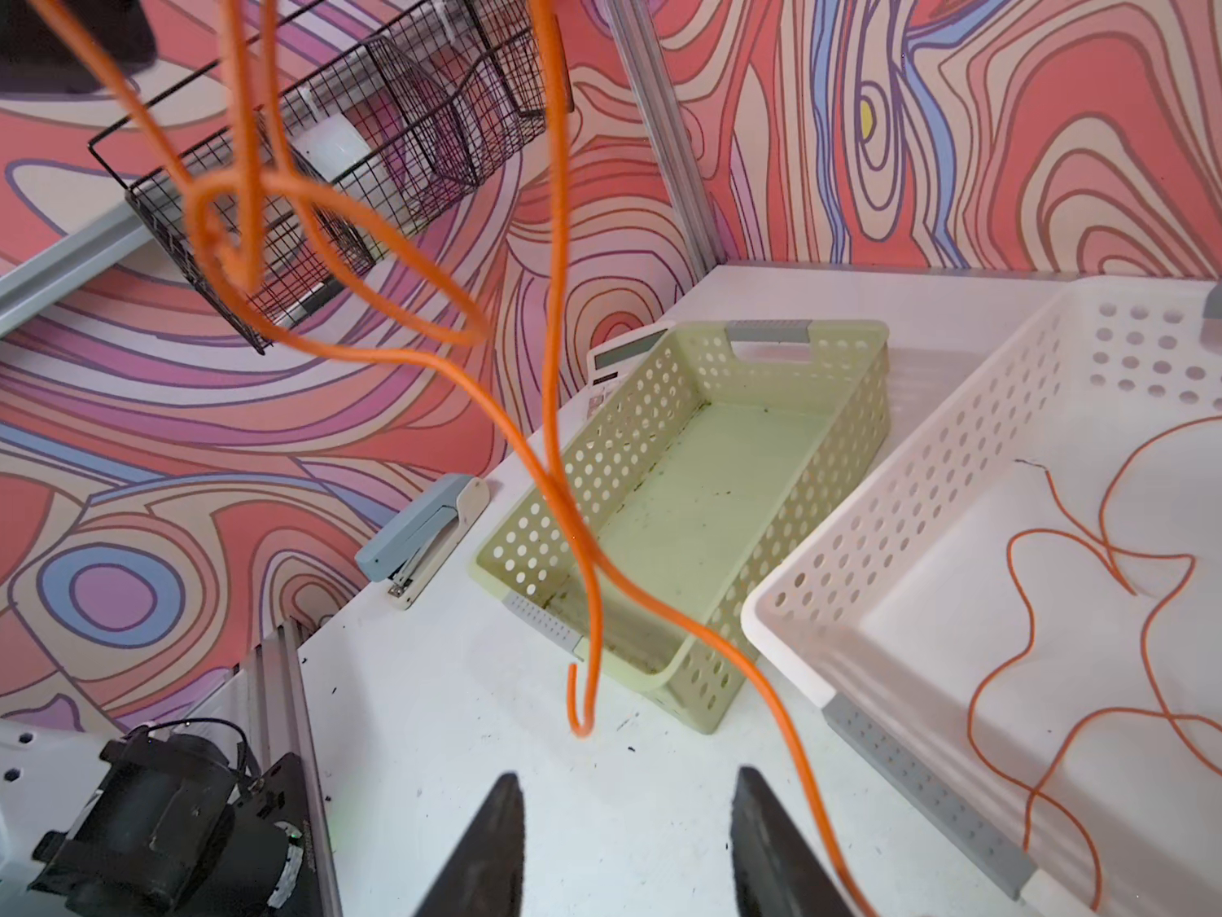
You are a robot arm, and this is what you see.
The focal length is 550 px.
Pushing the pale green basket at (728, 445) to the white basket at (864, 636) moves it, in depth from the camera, closer
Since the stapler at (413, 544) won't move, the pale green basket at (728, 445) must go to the left in the image to meet it.
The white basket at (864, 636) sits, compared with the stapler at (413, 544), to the right in the photo.
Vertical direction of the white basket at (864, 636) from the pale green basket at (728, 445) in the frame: down
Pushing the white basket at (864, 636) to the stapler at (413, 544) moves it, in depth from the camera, farther
